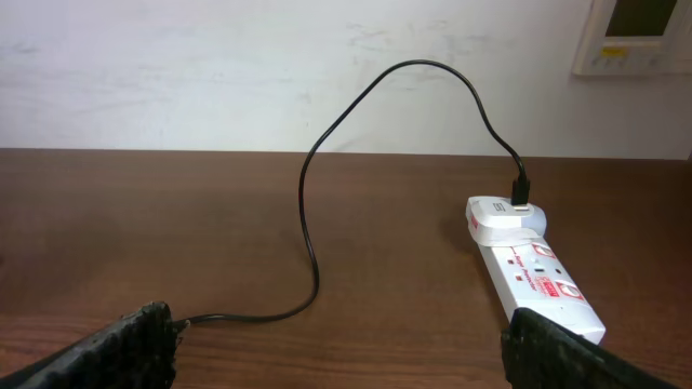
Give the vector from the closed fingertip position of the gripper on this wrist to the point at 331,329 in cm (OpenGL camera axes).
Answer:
(-1.0, -8.0, -20.3)

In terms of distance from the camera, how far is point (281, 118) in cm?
60.1

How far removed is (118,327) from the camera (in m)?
0.075

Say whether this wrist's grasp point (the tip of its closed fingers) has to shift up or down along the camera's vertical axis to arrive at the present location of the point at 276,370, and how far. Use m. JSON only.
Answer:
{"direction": "down", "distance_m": 0.099}

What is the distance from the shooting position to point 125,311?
0.313m

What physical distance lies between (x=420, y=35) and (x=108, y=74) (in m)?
0.506

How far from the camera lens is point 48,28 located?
54.3cm

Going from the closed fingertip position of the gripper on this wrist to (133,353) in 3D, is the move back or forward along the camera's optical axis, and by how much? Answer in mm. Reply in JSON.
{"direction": "back", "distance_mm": 17}

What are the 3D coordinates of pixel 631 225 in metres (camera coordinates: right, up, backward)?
(0.362, -0.040, -0.435)

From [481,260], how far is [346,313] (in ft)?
0.532

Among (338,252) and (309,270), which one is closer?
(309,270)

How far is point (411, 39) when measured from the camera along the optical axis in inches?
20.90

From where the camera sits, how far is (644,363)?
27.0cm

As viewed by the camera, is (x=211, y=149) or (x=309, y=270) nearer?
(x=309, y=270)

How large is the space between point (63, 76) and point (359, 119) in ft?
1.634

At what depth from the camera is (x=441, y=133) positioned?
604 mm

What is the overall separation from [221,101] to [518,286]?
1.691 ft

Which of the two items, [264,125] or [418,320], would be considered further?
[264,125]

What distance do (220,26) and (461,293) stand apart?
1.647ft

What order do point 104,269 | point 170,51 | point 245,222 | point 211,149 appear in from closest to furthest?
point 104,269 < point 245,222 < point 170,51 < point 211,149

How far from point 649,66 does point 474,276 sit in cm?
46.4

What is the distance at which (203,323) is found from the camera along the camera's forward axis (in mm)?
302

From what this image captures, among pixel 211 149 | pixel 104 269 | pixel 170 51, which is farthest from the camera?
pixel 211 149

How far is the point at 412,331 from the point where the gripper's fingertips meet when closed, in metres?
0.226

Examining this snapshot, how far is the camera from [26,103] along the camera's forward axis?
60.3cm

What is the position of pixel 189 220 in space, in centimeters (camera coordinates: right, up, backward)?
(-19.3, -3.5, -44.1)

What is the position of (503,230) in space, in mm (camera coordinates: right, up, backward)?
(158, -37, -345)
